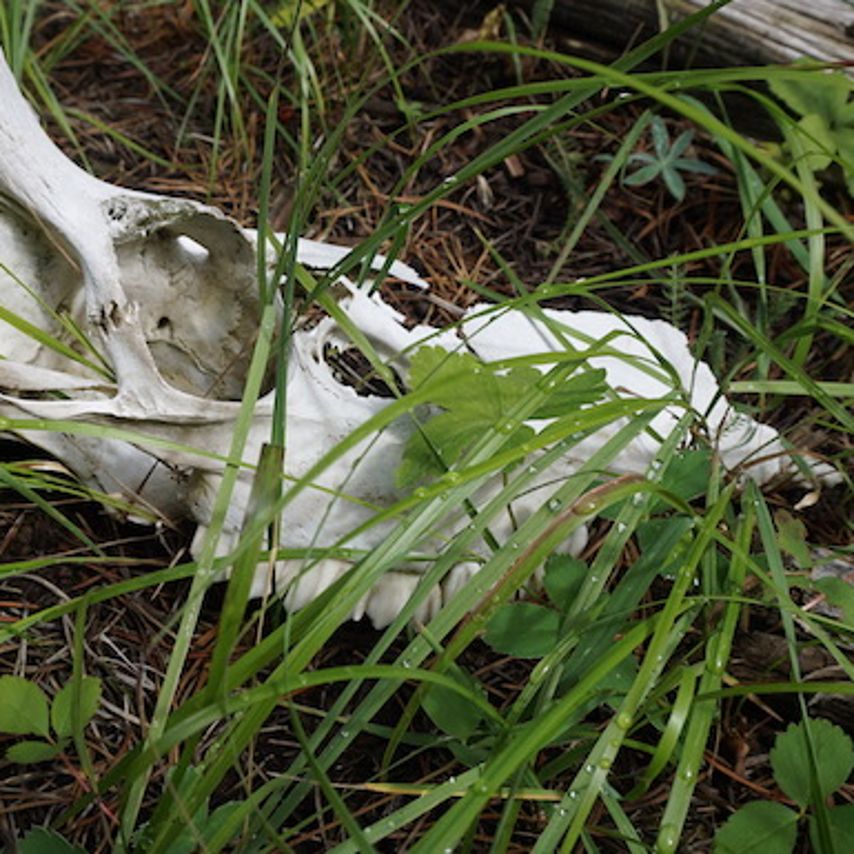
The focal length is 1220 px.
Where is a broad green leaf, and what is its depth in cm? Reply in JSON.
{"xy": [480, 407], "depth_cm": 35.9}
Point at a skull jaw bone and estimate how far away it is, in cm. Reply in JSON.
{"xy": [83, 336], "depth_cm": 42.1}
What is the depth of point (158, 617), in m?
0.41
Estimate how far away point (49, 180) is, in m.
0.42
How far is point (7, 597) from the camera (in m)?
0.43
